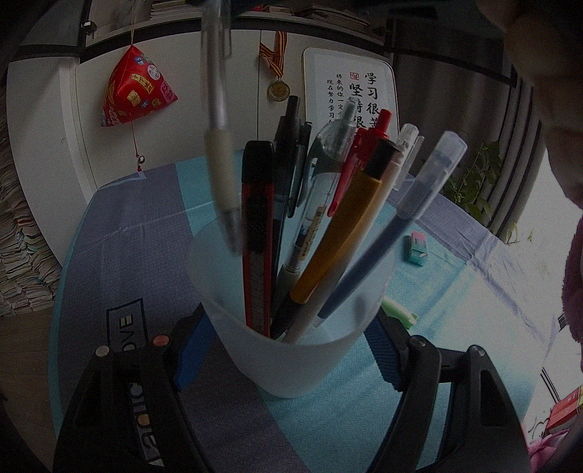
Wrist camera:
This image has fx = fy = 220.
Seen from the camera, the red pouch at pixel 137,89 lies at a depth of 28.7 centimetres.
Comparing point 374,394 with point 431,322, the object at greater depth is point 431,322.
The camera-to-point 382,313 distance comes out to 9.2 centimetres.
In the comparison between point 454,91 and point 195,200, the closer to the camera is point 195,200.
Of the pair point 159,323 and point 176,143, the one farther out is point 176,143.
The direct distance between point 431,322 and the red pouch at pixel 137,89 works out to 57.6 centimetres.
